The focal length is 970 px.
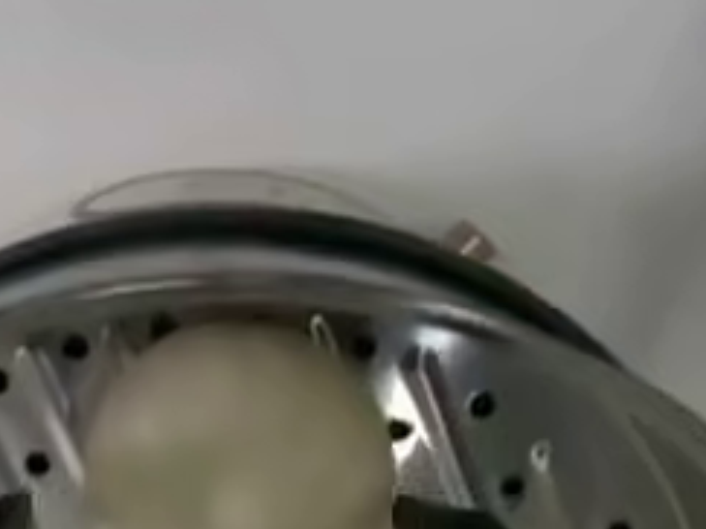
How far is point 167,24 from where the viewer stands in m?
0.37

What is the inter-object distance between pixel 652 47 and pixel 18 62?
247mm

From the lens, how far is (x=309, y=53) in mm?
380

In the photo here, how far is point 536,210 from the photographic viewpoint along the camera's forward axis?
16.08 inches

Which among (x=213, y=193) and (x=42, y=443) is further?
(x=213, y=193)

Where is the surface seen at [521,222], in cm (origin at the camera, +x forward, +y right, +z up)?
(40.8, 6.5, 1.7)

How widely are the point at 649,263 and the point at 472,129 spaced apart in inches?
3.67

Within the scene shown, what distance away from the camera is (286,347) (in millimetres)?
228

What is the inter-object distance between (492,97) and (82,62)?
16.1 cm

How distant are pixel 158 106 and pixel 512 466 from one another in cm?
19.7

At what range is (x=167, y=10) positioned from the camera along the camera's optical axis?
1.205ft

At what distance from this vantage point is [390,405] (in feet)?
0.84

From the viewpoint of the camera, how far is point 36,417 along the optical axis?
0.787 ft

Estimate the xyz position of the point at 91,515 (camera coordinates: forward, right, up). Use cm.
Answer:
(22.5, -6.3, -6.1)

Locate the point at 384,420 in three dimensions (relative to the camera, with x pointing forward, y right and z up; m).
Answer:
(0.236, 0.007, -0.037)

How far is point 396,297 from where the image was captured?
18.4cm

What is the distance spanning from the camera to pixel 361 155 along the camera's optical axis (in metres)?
0.39

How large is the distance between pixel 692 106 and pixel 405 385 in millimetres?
218

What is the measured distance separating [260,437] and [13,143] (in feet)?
0.69
